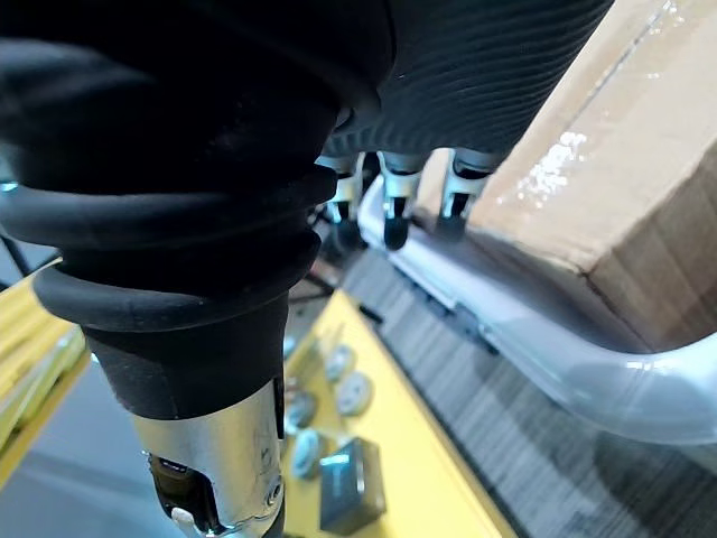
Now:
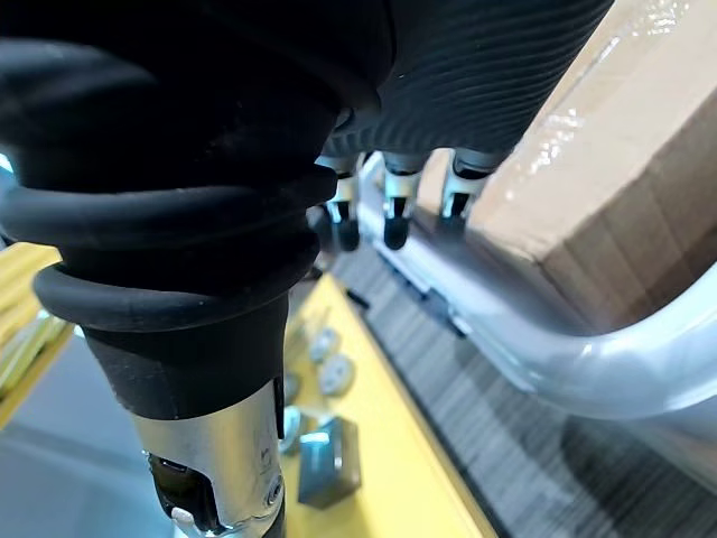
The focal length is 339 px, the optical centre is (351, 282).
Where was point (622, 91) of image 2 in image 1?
[659, 87]
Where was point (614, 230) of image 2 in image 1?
[665, 234]
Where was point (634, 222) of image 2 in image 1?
[685, 225]
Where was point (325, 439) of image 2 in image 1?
[346, 462]
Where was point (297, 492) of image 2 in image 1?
[319, 519]
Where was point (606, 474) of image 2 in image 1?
[646, 490]
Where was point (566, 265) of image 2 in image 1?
[615, 274]
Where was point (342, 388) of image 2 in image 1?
[360, 407]
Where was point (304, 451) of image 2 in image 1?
[324, 474]
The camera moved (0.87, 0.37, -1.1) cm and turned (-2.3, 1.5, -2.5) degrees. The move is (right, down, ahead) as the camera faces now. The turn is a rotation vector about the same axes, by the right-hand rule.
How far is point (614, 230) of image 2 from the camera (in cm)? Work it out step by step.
Same point in image 1: (665, 234)
Lens distortion: small
With the camera's turn undone = (665, 234) rotated by (2.3, -1.5, 2.5) degrees = (653, 235)
Parallax in x = 653 − 614 = 39 px
Pixels from centre = 653 − 351 = 302 px
Depth = (focal length × move right − pixels from centre × move ahead) / parallax = (339 × 0.87 − 302 × (-1.1)) / 39 = (294.93 − (-332.2)) / 39 = 627.13 / 39 = 16.1 cm
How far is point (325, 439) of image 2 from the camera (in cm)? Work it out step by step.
Same point in image 1: (346, 462)
Lens distortion: small
With the camera's turn undone = (346, 462) rotated by (2.3, -1.5, 2.5) degrees = (330, 445)
Parallax in y = 445 − 439 = 6 px, too small to triangulate
Depth by eye ≈ 60.6 cm
